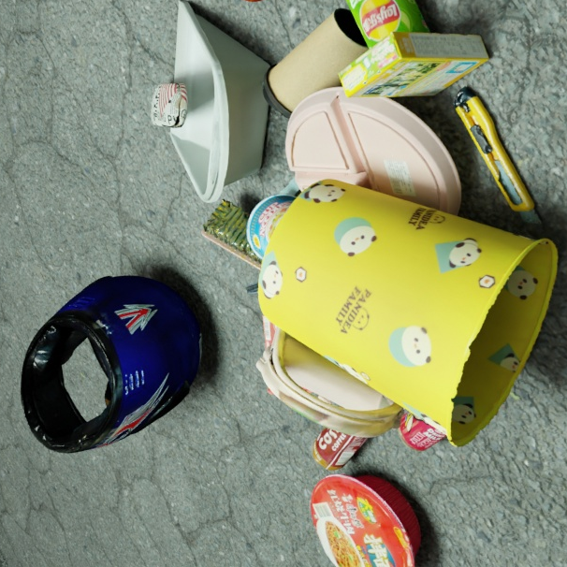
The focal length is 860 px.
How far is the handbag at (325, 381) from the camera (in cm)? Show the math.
Edge pixels: (264, 331), (399, 417)
Real span across the line of sight: about 18.4 cm
Span in the image = sqrt((399 - 264)^2 + (417 - 331)^2) = 160 px
Depth = focal length * real span / span in the image = 860 * 18.4 / 160 = 98.9 cm
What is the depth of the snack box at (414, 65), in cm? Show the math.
Edge pixels: (349, 64), (482, 64)
Real span across the line of sight: about 13.8 cm
Span in the image = 482 - 349 = 133 px
Depth = focal length * real span / span in the image = 860 * 13.8 / 133 = 89.2 cm
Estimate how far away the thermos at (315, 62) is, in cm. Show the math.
Edge pixels: (271, 105), (358, 28)
Real span across the line of sight: about 14.0 cm
Span in the image = sqrt((358 - 271)^2 + (105 - 28)^2) = 116 px
Depth = focal length * real span / span in the image = 860 * 14.0 / 116 = 103.8 cm
